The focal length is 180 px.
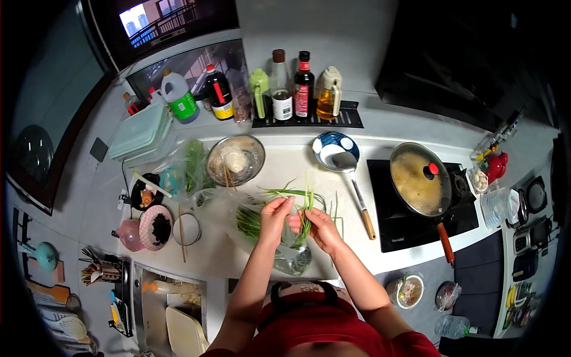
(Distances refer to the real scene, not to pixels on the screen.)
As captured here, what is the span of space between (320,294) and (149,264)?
0.73 m

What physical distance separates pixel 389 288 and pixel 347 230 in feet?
3.13

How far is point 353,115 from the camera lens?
637 mm

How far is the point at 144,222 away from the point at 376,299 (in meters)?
0.90

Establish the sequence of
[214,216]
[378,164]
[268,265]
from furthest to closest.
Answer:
[378,164] > [214,216] > [268,265]

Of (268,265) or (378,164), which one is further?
(378,164)

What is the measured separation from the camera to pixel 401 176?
2.100 ft

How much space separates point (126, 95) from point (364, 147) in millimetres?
1285

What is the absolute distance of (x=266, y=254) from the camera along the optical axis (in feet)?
1.21

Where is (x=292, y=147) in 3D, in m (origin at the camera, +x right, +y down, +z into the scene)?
(0.034, -0.153, 0.846)

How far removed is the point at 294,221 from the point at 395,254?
0.51 m

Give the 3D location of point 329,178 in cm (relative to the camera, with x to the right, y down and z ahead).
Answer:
(19.2, -0.6, 78.5)

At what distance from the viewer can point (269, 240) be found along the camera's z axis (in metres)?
0.37

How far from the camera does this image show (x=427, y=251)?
0.58m

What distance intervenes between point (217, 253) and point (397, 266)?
0.71 meters

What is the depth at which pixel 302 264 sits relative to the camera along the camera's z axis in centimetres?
54.9

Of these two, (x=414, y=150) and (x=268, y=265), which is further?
(x=414, y=150)

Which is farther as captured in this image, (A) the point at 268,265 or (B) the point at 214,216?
(B) the point at 214,216

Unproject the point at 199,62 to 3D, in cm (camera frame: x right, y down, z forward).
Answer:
(-350.3, -477.6, 570.4)

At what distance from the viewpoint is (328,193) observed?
2.465 ft

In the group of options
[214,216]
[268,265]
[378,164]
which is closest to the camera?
[268,265]

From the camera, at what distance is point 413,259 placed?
1.877 ft

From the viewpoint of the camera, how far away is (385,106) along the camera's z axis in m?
0.75
